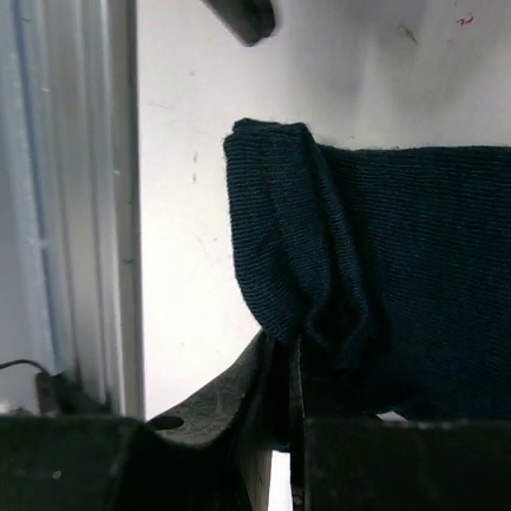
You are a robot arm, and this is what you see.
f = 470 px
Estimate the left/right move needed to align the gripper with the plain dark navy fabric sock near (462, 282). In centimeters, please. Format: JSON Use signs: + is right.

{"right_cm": 4.5}

